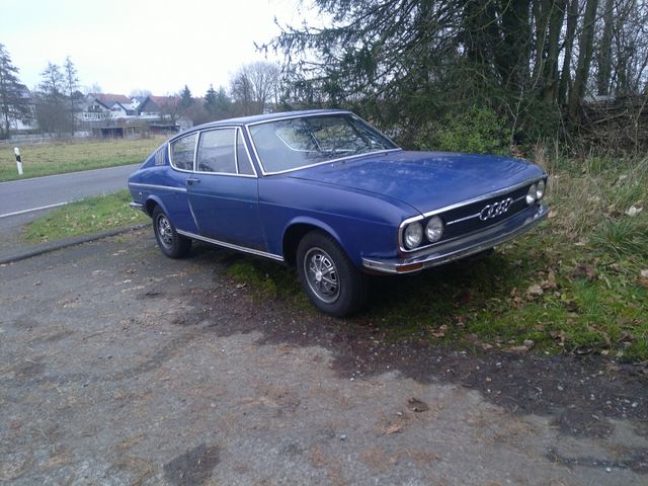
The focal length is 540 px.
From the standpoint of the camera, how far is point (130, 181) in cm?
714

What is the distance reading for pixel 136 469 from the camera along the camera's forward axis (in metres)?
2.75

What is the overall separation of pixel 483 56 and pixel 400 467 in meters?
8.12

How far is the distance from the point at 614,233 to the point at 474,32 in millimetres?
5425

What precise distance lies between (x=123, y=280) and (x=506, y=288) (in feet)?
13.5

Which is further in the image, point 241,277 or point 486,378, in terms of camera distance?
point 241,277

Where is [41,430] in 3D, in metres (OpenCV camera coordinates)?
(-1.68, 1.12, 3.18)

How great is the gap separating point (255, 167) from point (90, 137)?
60067 mm

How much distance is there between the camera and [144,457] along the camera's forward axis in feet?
9.30

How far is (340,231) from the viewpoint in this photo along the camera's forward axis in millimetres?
3922

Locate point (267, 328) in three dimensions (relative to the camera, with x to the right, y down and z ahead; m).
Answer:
(-0.46, 0.70, 4.40)

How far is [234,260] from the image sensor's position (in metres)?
6.33

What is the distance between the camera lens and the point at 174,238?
6.46 metres

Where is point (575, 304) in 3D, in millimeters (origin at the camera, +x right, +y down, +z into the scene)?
(1915, 466, 4074)

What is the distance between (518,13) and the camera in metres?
8.67

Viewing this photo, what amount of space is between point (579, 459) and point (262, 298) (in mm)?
3119

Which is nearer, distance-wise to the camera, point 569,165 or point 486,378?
point 486,378

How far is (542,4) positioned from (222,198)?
21.5ft

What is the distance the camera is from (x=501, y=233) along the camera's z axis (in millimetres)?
4074

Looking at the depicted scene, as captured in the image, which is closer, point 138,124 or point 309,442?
point 309,442

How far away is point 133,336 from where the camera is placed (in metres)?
4.46

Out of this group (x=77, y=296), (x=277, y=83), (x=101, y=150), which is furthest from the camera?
(x=101, y=150)

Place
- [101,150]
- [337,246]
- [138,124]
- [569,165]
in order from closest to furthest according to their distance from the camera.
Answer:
[337,246] → [569,165] → [101,150] → [138,124]
